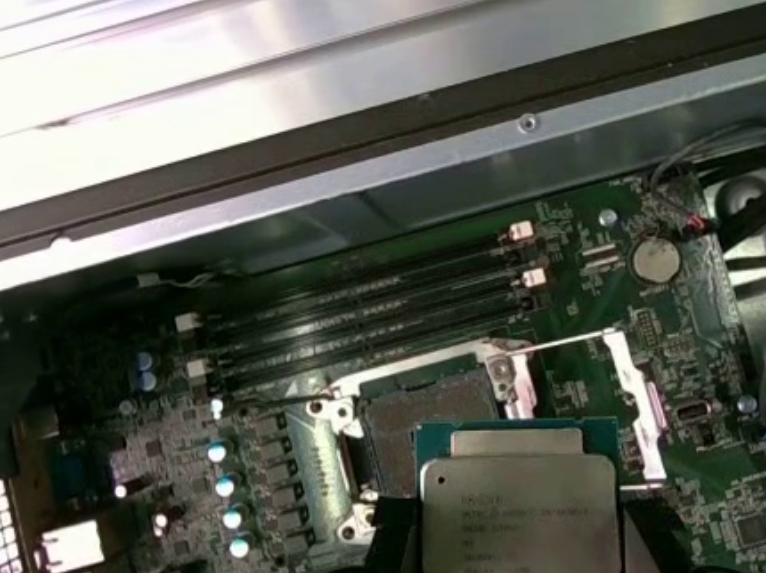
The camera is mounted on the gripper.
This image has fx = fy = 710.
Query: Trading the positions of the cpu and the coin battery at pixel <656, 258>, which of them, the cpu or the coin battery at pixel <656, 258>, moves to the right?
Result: The cpu.
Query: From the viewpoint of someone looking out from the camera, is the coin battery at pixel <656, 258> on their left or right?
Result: Right.
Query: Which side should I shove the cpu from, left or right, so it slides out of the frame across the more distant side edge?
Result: Right.
